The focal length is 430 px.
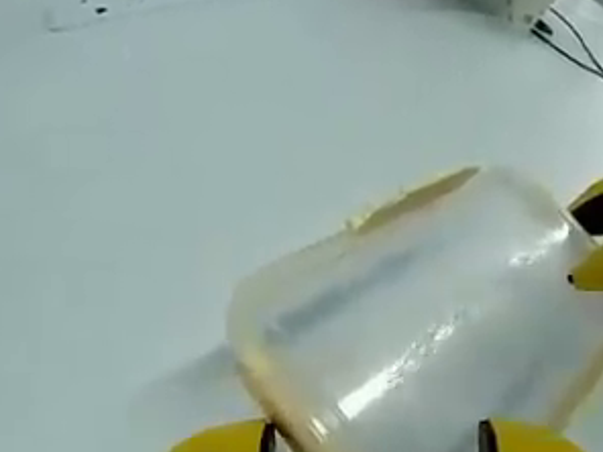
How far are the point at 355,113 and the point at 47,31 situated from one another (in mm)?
292

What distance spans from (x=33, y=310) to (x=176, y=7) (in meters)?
0.318

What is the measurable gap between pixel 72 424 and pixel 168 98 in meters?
0.219

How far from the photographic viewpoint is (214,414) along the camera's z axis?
173 mm

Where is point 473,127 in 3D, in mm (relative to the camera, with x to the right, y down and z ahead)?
(152, -90, 357)

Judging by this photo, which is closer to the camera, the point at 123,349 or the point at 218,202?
the point at 123,349

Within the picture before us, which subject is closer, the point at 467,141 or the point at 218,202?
the point at 218,202

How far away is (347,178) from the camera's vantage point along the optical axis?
0.278 metres

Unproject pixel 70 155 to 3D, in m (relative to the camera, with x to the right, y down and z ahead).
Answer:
(-0.146, -0.042, 0.239)

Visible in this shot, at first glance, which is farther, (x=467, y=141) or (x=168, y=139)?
(x=467, y=141)

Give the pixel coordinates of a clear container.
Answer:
(418, 343)

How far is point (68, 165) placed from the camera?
23.4cm

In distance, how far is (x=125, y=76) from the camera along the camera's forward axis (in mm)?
294

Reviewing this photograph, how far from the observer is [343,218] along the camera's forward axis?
257 millimetres

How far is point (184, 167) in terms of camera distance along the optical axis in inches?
9.96

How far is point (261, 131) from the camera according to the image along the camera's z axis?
0.288 metres

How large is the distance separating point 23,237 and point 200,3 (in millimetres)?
300

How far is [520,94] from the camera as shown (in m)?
0.435
